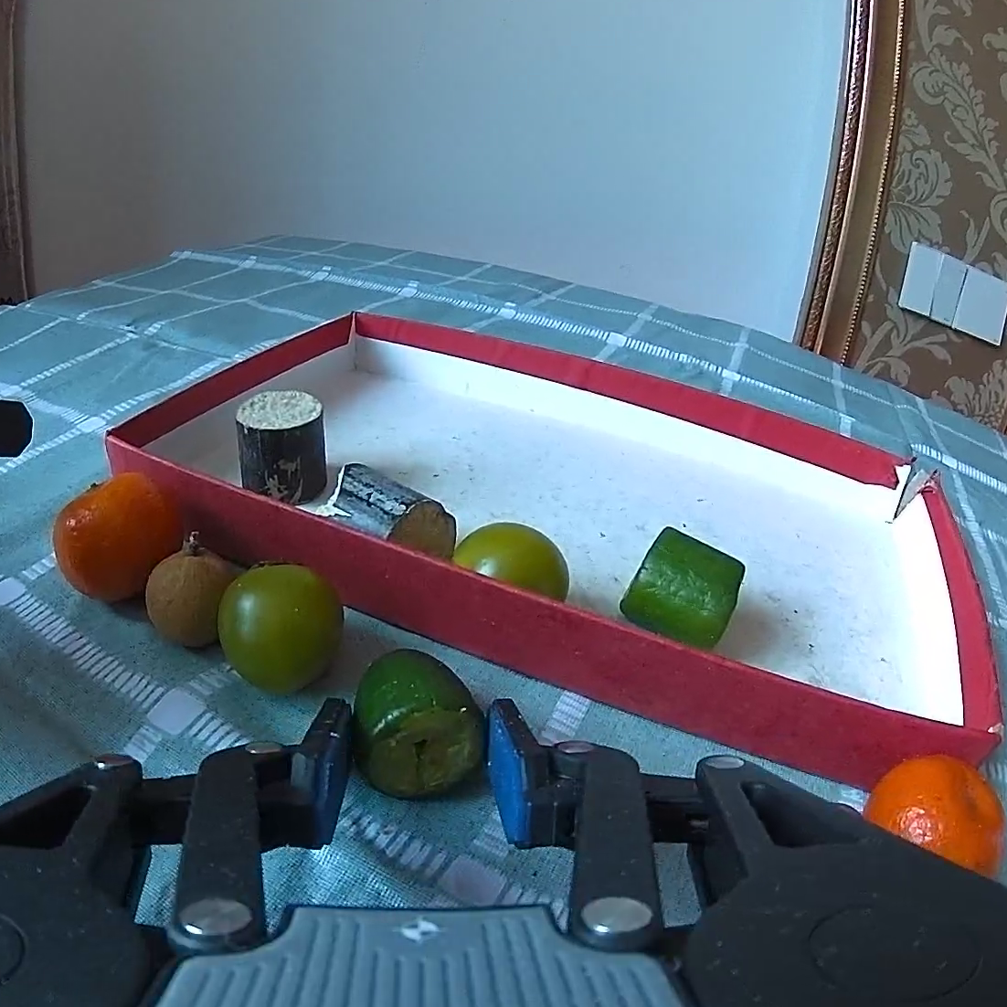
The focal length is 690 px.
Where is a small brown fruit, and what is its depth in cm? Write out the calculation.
Location: (184, 588)
Opposite edges: (172, 641), (202, 547)
Size in the image = sqrt((202 - 172)^2 + (641 - 547)^2) = 99 px
Physical size ≈ 2.8 cm
Depth = focal length * physical size / size in the image = 690 * 2.8 / 99 = 19.5 cm
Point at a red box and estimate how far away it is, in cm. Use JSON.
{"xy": [899, 679], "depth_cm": 19.2}
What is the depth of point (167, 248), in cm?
92.3
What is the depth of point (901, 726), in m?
0.14
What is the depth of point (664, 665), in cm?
16.3
